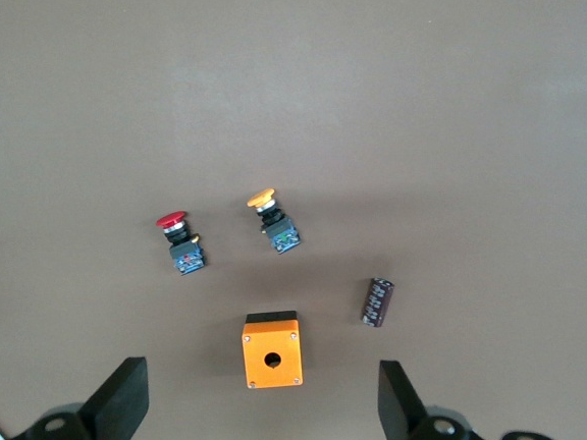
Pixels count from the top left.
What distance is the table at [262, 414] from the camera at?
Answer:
58.7 cm
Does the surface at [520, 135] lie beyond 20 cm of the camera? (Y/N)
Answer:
Y
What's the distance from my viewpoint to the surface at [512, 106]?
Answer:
51.0 cm
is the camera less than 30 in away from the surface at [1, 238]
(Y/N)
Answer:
Y
